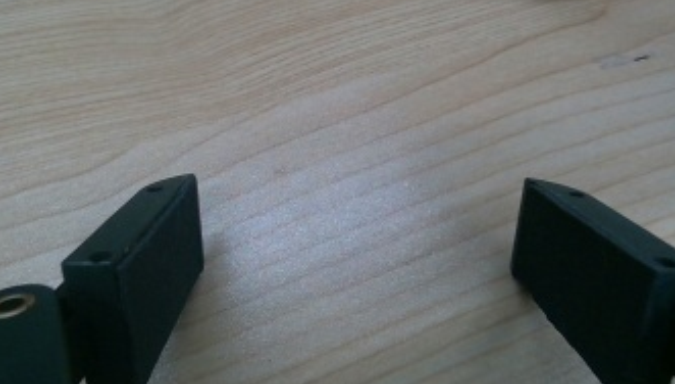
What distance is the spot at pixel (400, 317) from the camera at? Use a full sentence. The distance between the lens and the spot at pixel (400, 317) is 10.1cm.
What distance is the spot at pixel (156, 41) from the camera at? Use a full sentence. The distance between the lens and the spot at pixel (156, 41) is 13.4cm.
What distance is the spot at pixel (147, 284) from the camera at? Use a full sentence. The distance between the lens and the spot at pixel (147, 284) is 6.9cm.
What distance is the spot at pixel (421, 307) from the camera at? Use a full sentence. The distance between the lens and the spot at pixel (421, 307) is 10.2cm.
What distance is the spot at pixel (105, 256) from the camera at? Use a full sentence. The distance between the lens and the spot at pixel (105, 256) is 6.3cm.
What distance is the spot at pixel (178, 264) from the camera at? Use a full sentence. The distance between the lens and the spot at pixel (178, 264) is 8.1cm.
